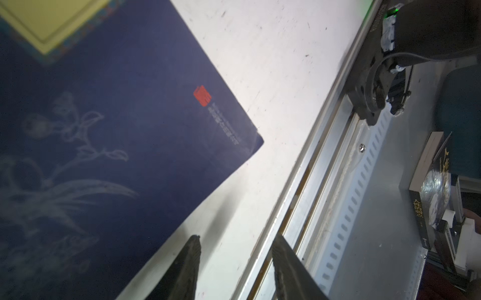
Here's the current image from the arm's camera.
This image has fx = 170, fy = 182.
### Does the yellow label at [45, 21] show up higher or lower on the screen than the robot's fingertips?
higher

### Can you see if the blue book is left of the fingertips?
yes

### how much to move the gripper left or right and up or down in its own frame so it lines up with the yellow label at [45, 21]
7.8 cm to the left; 10.0 cm up

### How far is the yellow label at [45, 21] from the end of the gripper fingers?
~12.9 cm

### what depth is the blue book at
~8.6 cm

